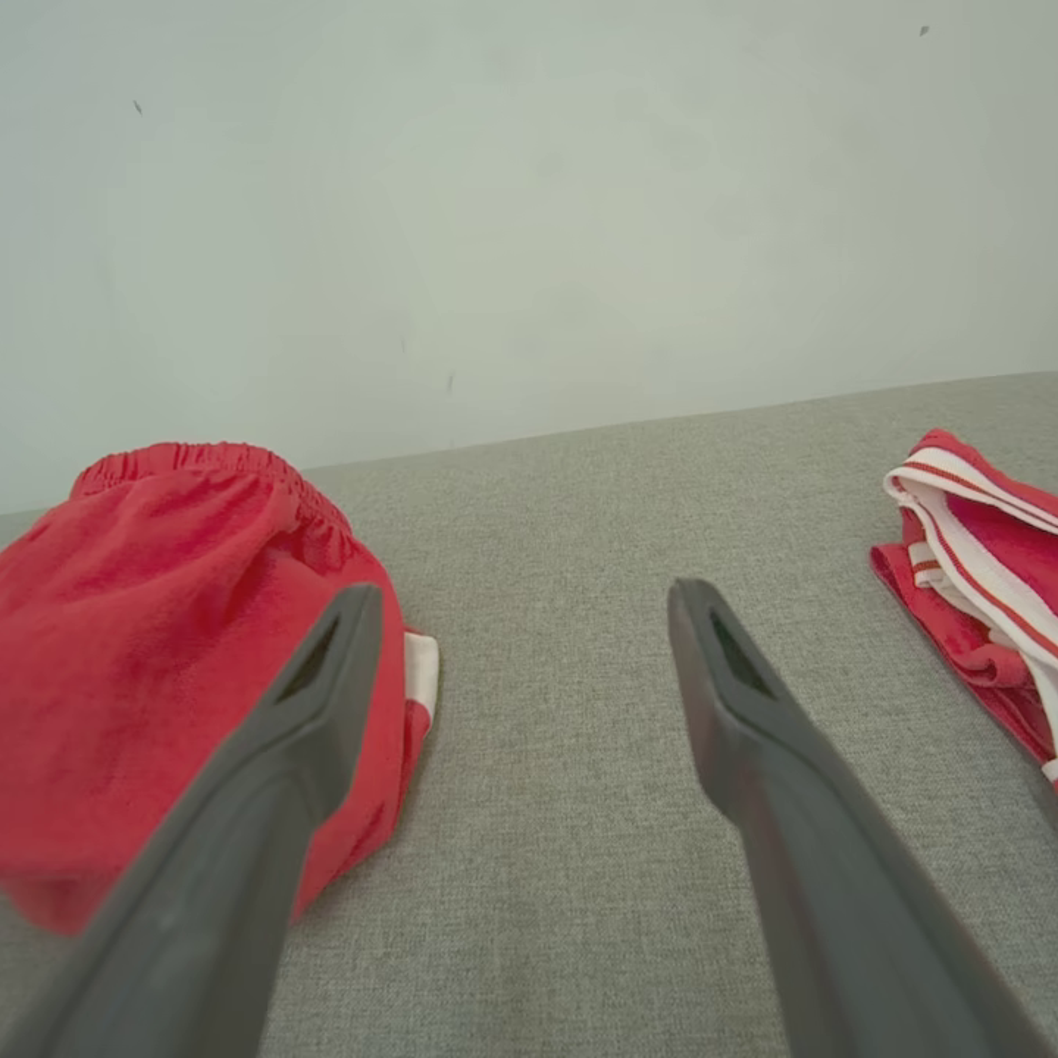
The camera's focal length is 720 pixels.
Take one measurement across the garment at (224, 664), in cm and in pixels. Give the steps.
Real size ≈ 14.5 cm
Endpoints: (2, 887), (352, 537)
Size in the image = √((352 - 2)² + (887 - 537)²) = 495 px
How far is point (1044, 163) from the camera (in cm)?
51.1
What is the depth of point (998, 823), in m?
0.19
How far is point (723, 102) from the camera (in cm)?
50.7
